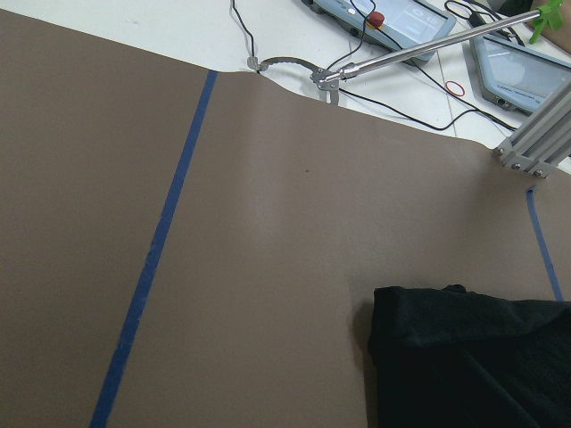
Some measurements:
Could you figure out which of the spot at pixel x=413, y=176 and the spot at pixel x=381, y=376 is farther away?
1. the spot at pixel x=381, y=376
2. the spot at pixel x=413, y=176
2
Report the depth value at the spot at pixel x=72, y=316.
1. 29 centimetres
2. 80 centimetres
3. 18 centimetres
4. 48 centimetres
1
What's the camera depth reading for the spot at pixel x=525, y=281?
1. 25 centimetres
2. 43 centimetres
2
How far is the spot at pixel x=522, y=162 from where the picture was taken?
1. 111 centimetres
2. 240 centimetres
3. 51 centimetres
3
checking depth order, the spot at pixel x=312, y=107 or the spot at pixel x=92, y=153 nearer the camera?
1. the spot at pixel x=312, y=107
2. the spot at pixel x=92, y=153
2
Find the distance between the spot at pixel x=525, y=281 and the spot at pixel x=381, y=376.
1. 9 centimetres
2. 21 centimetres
2
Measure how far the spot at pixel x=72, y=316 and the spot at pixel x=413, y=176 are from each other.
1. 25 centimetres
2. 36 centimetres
2
